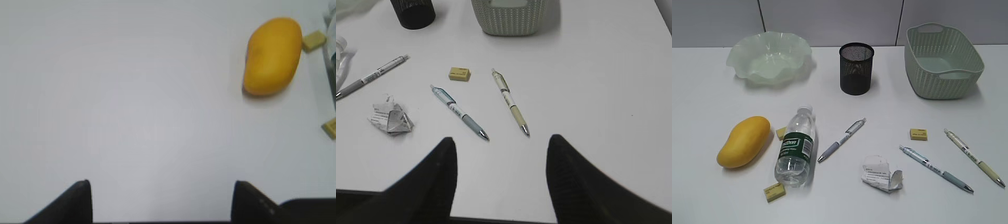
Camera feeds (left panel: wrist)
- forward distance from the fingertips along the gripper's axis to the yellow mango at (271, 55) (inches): 10
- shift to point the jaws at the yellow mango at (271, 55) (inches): 5 right / 1 up
